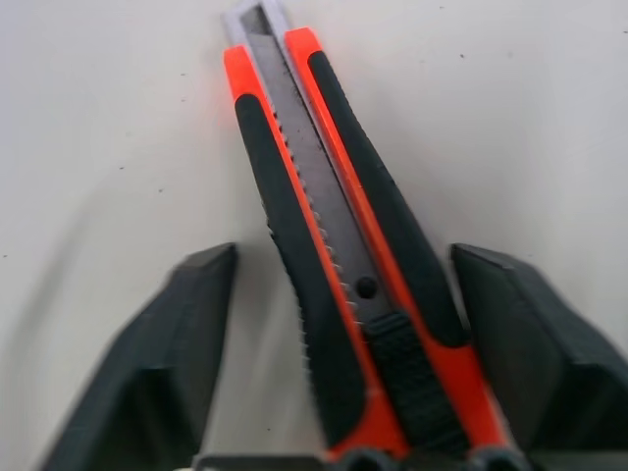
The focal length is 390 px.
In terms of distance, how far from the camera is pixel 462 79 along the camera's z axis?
0.120 metres

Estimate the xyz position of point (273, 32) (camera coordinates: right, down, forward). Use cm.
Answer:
(-1.2, -6.3, 11.7)

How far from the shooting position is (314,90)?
0.348ft

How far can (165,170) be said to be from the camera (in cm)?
10.8

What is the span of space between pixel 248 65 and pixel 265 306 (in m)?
0.068

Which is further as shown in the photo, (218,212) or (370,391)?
(218,212)

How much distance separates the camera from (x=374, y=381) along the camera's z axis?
81mm

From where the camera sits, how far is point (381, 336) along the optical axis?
8.4 centimetres

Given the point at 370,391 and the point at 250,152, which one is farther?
the point at 250,152

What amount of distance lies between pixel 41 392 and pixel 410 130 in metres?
0.120

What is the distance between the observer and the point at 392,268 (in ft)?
0.296

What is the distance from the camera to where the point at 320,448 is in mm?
90

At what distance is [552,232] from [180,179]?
0.104 m

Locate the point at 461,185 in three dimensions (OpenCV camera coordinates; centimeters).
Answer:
(4.2, -1.5, 10.9)

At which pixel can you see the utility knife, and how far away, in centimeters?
[342,255], 9.6 centimeters

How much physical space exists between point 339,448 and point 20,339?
0.083m

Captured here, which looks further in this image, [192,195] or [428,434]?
[192,195]

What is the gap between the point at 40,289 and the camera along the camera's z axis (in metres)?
0.100
